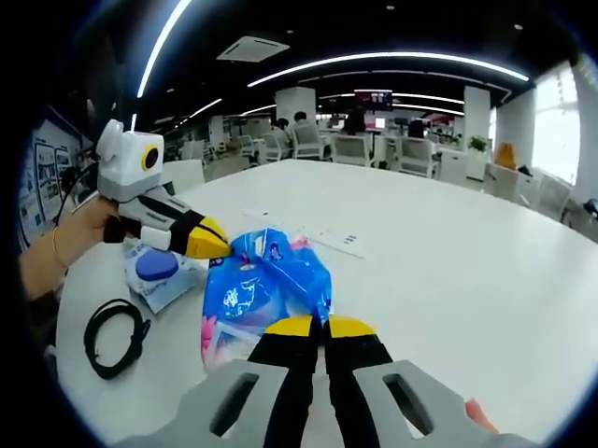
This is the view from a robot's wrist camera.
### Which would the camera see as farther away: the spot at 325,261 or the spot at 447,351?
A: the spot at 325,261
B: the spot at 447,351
A

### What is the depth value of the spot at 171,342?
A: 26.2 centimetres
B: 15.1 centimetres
B

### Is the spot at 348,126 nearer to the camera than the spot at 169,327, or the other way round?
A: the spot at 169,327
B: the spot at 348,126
A

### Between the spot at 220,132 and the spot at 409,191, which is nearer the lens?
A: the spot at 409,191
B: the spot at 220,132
A

